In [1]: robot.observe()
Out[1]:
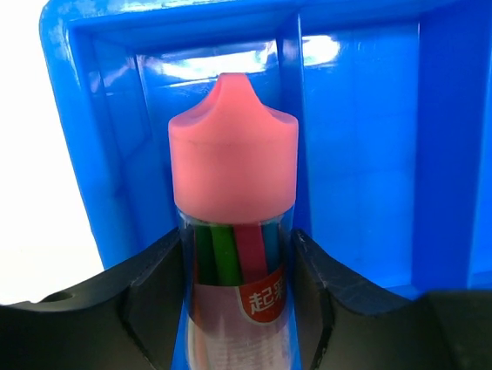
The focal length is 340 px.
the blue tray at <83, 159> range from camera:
12.7 cm
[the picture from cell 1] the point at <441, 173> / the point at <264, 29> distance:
12.5 cm
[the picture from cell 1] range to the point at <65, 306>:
6.3 cm
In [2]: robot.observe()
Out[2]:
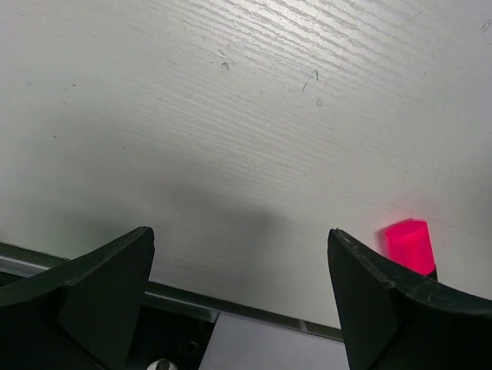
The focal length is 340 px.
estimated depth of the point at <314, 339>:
22.9 cm
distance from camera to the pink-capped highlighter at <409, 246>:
20.1 cm
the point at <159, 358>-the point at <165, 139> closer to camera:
the point at <165, 139>
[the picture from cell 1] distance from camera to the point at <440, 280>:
20.4 cm
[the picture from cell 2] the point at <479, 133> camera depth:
20.1 cm
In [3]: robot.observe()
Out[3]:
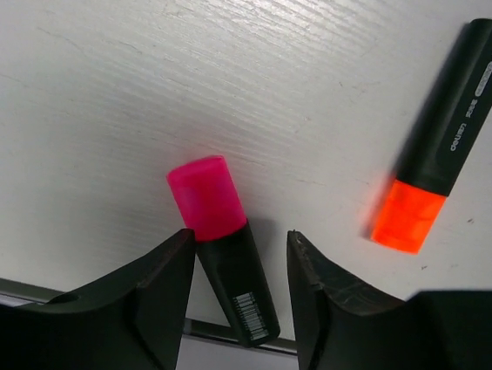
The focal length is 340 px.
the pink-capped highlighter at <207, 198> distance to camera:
14.4 cm
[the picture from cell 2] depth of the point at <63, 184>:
18.9 cm
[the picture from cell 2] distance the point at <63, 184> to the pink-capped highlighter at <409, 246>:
20.2 cm
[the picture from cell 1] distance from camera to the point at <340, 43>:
19.4 cm
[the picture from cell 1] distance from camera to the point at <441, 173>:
19.1 cm
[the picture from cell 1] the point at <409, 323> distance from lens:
4.2 cm
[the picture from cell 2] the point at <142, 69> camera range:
17.6 cm
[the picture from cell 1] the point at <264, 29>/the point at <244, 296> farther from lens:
the point at <264, 29>
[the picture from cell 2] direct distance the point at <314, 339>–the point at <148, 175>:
15.6 cm
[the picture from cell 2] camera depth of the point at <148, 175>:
19.1 cm
